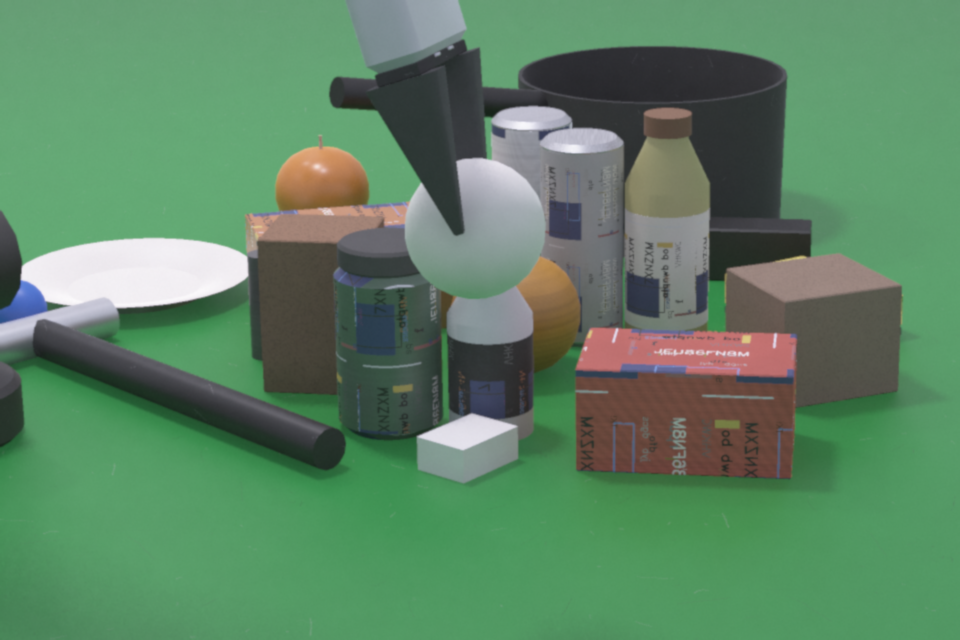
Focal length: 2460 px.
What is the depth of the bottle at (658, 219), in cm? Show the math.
Physical size ≈ 5.2 cm
Edges: (625, 219), (708, 219)
Size in the image = 708 - 625 = 83 px
Depth = focal length × physical size / size in the image = 2460 × 5.2 / 83 = 154.1 cm
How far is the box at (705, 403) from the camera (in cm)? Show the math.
Physical size ≈ 12.0 cm
Edges: (576, 399), (794, 406)
Size in the image = √((794 - 576)² + (406 - 399)²) = 218 px
Depth = focal length × physical size / size in the image = 2460 × 12.0 / 218 = 135.4 cm
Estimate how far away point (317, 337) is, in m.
1.498
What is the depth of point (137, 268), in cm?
175.8
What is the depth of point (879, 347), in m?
1.484
